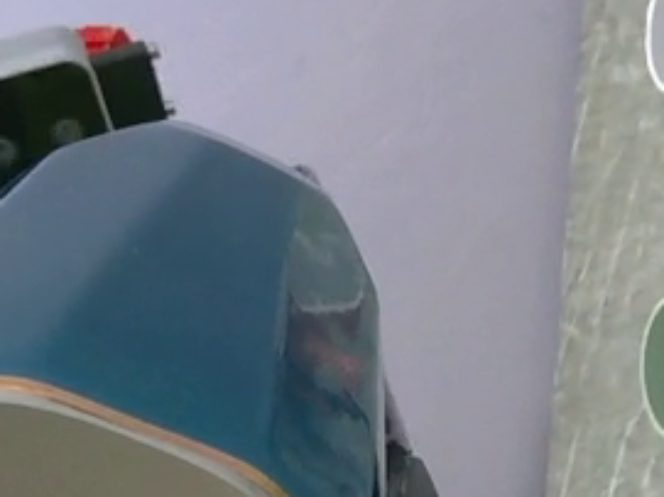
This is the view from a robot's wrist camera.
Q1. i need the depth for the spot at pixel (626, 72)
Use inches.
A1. 31.1 inches

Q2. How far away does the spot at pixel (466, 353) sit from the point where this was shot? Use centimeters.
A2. 90.0 centimeters

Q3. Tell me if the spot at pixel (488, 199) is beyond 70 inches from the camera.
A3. no

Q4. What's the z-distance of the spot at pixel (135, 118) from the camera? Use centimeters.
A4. 27.5 centimeters

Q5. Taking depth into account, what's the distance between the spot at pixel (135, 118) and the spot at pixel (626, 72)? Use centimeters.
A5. 60.2 centimeters

